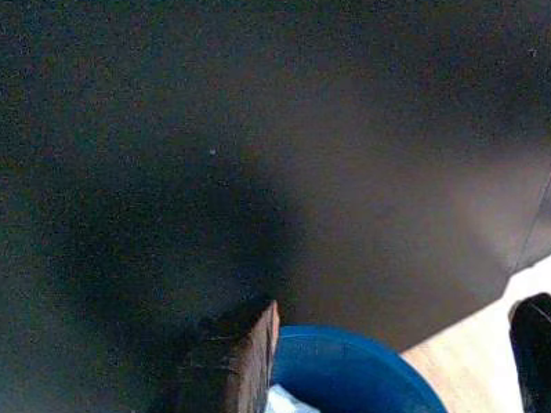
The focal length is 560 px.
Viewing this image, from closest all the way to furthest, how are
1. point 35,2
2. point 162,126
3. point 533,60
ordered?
point 35,2 < point 162,126 < point 533,60

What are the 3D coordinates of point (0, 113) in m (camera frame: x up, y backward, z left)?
(0.047, -0.312, 0.140)

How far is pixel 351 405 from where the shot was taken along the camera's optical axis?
609mm

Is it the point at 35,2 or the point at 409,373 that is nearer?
the point at 35,2

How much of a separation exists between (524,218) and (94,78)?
0.592 meters

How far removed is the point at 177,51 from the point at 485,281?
0.606 metres

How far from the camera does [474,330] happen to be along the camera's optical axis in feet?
2.688

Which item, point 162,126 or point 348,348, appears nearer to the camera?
point 162,126

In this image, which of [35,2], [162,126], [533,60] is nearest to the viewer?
[35,2]

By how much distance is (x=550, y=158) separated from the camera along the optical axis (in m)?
0.644

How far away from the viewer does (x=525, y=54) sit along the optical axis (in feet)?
1.587

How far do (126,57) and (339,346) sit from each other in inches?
13.52

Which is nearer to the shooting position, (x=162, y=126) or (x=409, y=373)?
(x=162, y=126)

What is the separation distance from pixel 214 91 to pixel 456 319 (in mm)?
601

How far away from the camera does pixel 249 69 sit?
1.187 ft

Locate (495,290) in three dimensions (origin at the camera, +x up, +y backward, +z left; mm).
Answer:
(-128, -823, -334)

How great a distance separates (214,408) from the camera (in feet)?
0.238

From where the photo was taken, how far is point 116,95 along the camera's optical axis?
33.4cm

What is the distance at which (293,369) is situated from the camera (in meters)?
0.586

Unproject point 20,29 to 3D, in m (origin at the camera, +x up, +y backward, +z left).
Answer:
(0.083, -0.289, 0.119)

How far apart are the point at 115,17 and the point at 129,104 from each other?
5.2 cm

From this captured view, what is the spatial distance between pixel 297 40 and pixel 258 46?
2.7cm

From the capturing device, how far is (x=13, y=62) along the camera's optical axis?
0.298 meters
